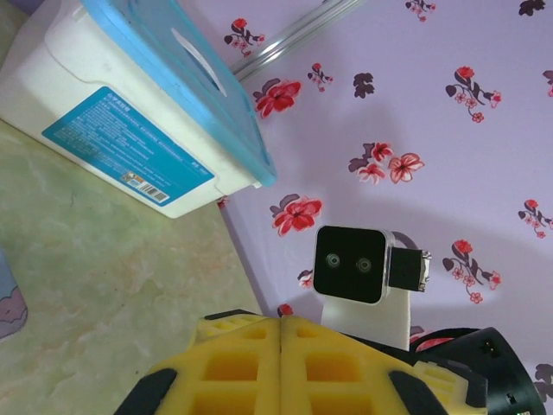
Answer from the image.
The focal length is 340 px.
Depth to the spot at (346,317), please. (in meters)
0.196m

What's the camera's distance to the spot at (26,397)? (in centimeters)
25.3cm

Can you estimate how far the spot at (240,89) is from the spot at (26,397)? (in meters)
0.514m

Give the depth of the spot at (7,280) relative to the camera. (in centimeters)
20.8cm

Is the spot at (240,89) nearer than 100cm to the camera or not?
Yes

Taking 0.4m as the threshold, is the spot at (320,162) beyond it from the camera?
Yes

